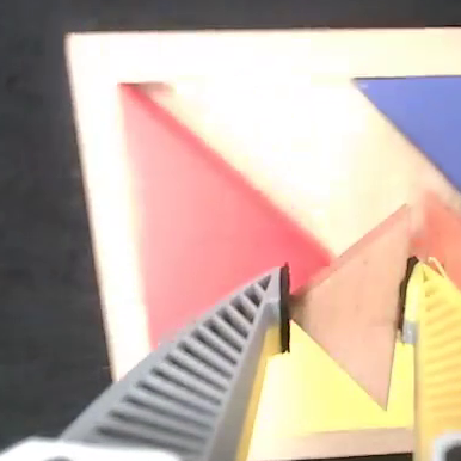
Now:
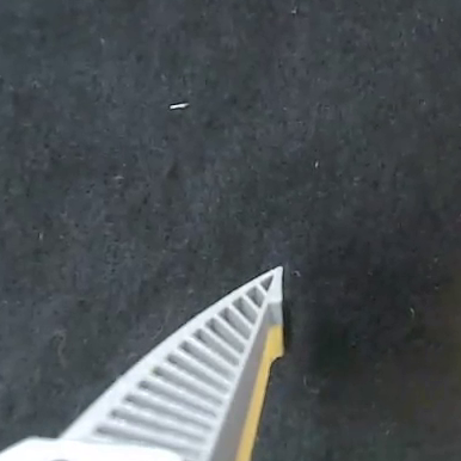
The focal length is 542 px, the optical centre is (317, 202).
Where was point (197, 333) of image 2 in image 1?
on the gripper
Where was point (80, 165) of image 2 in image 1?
out of view
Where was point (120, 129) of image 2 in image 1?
out of view
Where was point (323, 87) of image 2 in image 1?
out of view
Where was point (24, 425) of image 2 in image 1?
out of view
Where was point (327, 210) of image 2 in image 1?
out of view
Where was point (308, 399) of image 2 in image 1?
out of view
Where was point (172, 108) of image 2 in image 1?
out of view
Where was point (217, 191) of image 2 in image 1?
out of view
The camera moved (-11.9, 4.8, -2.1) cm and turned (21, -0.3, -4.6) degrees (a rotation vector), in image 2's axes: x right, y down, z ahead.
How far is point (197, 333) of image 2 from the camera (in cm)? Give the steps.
Match in image 1: it moves with the camera, so can't triangulate
Estimated depth ≈ 10.5 cm
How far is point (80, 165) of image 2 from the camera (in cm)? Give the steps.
Match in image 1: out of view, so can't triangulate
Estimated depth ≈ 14.5 cm
